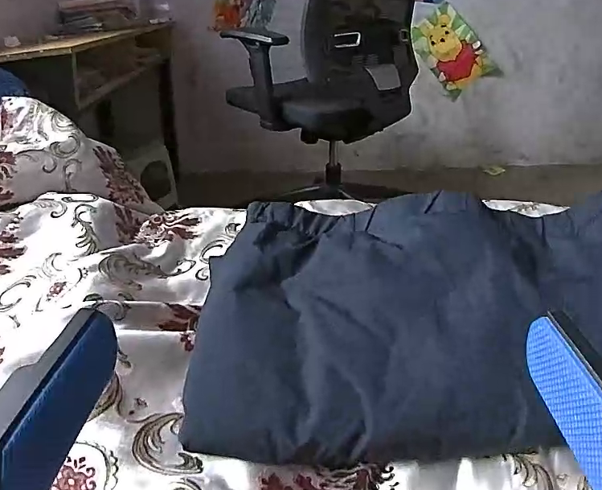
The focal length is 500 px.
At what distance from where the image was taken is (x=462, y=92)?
209.7 centimetres

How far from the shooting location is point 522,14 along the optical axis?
6.314 feet

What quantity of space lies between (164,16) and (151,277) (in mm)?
1690

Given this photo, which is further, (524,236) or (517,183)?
(517,183)

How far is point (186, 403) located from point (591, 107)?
8.166 ft

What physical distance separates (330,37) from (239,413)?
1.054 metres

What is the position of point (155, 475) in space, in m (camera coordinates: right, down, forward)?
(-0.104, 0.167, 0.319)

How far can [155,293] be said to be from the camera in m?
0.568

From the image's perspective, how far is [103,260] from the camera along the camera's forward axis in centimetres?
54.9

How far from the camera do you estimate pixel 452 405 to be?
13.80 inches

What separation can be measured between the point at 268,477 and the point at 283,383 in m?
0.077

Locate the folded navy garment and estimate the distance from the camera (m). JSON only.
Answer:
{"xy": [442, 337], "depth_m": 0.380}

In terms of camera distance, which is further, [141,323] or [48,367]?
[141,323]

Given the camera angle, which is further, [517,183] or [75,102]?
[517,183]

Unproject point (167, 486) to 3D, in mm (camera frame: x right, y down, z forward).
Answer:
(-93, 172, 311)

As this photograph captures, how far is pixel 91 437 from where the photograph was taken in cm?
33.5

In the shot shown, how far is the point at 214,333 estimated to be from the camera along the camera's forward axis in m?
0.396

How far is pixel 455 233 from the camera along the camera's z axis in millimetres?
457
